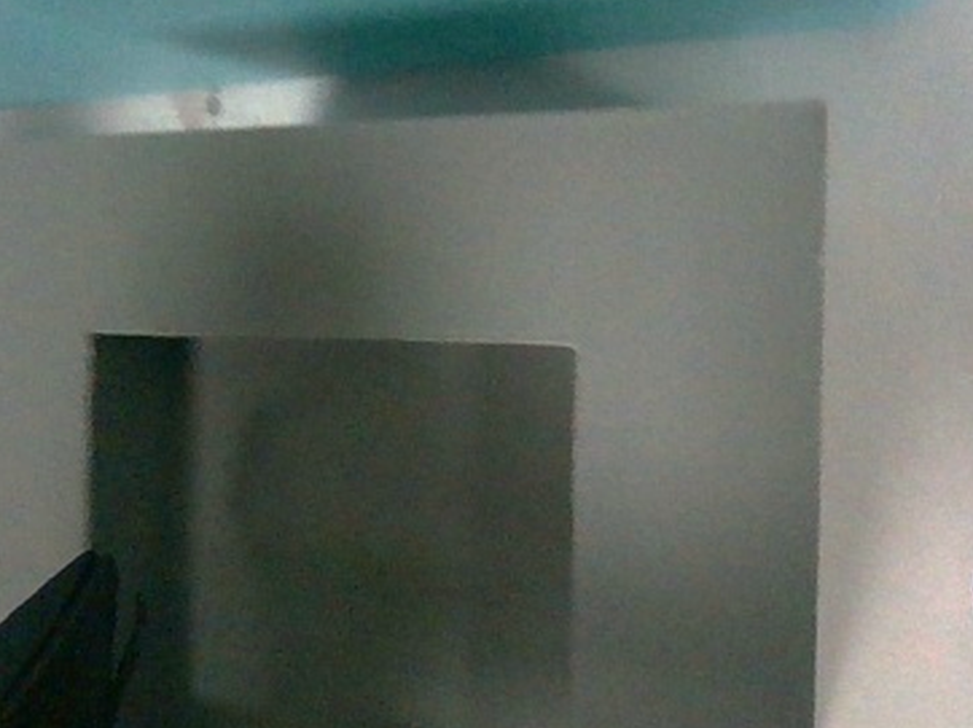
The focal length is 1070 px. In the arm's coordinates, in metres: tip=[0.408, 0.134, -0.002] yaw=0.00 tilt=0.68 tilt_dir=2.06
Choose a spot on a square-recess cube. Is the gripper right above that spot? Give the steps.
Square-recess cube: pixel (702, 364)
Where the gripper would land: (534, 546)
Gap right in the image ≈ 0.019 m
Gap up in the image ≈ 0.018 m
Image right, in the arm's axes = (cos(yaw), sin(yaw)) = (cos(0.00), sin(0.00)) = (1.000, 0.000)
Image up, in the arm's axes = (-sin(yaw), cos(yaw)) = (0.000, 1.000)
Move = gap right × image right + gap up × image up = 0.019 × (1.000, 0.000) + 0.018 × (0.000, 1.000) = (0.019, 0.018) m
New position = tip + move = (0.408, 0.134) + (0.019, 0.018) = (0.427, 0.152) m
Distance to move = √(0.019² + 0.018²) = 0.026 m
Lined up (within 0.02 m)? 0.026 ≥ 0.02, so no
